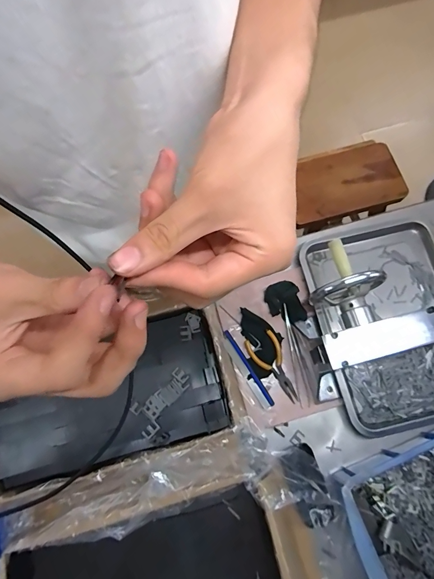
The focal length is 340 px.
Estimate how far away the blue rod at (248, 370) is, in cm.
57.9
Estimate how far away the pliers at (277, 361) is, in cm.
57.3
